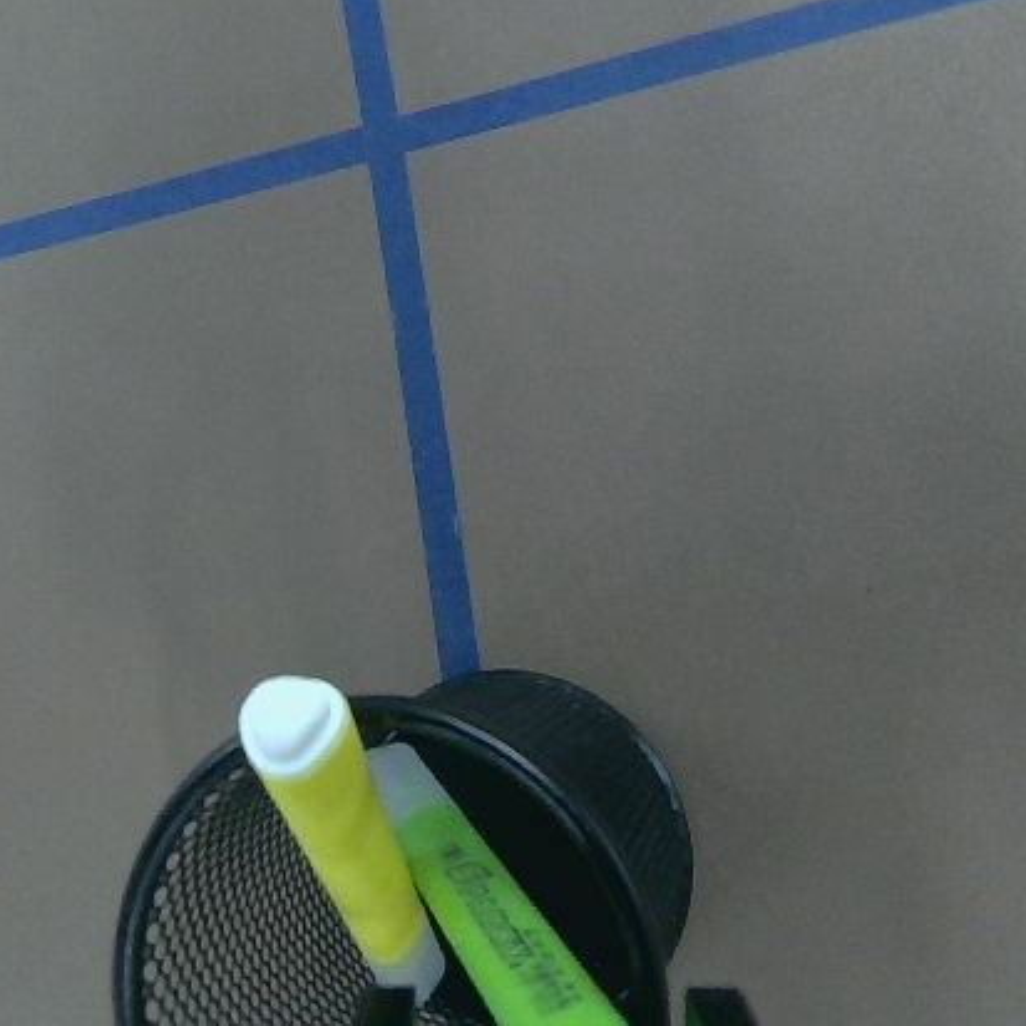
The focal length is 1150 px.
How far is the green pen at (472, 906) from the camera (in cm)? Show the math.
Actual size ≈ 1.3 cm
Opposite edges: (441, 931), (509, 878)
Apparent size = sqrt((509 - 441)^2 + (931 - 878)^2) = 86 px
Distance from the camera = focal length * actual size / apparent size = 1150 * 1.3 / 86 = 17.4 cm
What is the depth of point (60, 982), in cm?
29.4
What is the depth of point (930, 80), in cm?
26.1
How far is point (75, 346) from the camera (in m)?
0.315
